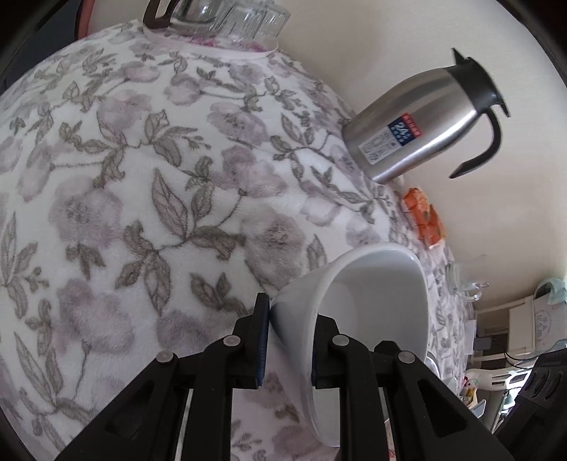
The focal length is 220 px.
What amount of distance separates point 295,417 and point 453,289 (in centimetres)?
47.2

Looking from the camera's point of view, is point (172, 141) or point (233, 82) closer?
point (172, 141)

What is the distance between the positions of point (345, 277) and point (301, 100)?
0.282m

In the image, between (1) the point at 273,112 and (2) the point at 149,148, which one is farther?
(1) the point at 273,112

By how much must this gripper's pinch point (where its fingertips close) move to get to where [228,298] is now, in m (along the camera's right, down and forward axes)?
(-0.041, 0.007, 0.030)

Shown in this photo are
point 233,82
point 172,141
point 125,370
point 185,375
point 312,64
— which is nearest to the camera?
point 185,375

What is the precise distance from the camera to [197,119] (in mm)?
185

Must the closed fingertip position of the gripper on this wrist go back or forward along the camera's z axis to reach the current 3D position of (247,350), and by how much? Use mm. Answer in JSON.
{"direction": "back", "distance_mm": 56}

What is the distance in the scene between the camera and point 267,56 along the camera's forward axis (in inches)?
11.35

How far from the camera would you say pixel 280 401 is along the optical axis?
0.155 m

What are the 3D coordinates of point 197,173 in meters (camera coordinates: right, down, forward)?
(-0.073, -0.060, 0.169)

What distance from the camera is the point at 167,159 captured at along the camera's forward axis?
0.157 m

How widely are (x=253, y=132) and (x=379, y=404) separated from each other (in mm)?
249

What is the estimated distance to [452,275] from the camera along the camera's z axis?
1.314ft

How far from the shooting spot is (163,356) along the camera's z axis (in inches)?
2.49

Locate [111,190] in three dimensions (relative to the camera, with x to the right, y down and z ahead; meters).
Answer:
(-0.135, -0.042, 0.128)

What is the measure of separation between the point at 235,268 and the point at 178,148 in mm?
118

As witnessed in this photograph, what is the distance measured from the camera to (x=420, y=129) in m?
0.218

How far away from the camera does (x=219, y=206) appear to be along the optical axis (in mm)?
174

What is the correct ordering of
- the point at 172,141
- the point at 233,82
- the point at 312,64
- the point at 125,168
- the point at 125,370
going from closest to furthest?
the point at 125,370
the point at 125,168
the point at 172,141
the point at 233,82
the point at 312,64

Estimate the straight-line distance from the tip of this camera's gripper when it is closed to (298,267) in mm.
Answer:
73

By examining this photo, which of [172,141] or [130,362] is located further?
[172,141]

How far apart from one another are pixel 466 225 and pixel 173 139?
65.6 cm

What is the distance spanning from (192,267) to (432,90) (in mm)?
340

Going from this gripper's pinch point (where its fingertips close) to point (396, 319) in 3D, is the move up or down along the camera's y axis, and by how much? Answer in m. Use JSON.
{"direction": "down", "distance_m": 0.020}

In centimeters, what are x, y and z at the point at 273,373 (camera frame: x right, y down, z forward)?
(-0.8, 10.9, 16.1)

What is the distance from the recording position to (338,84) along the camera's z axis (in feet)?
1.177
